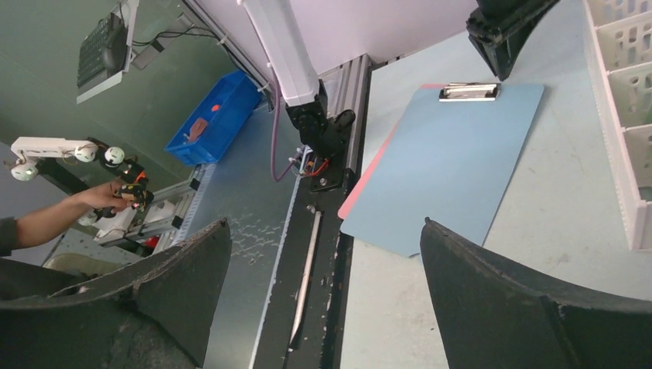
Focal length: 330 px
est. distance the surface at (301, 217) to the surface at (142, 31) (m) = 0.655
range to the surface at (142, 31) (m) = 0.833
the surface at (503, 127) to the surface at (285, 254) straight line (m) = 0.405
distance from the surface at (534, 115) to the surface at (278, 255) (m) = 0.461
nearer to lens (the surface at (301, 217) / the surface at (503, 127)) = surface at (503, 127)
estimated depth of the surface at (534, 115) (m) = 0.467
